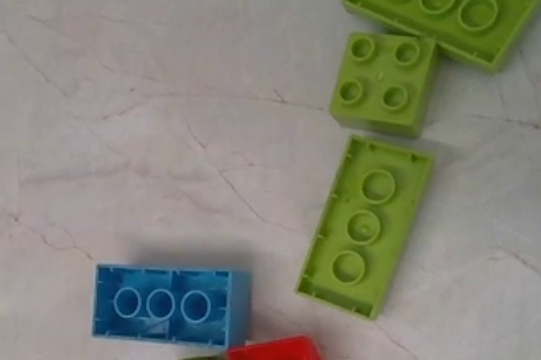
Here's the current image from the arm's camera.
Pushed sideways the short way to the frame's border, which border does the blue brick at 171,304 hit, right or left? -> left
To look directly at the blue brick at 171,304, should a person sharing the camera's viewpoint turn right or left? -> left
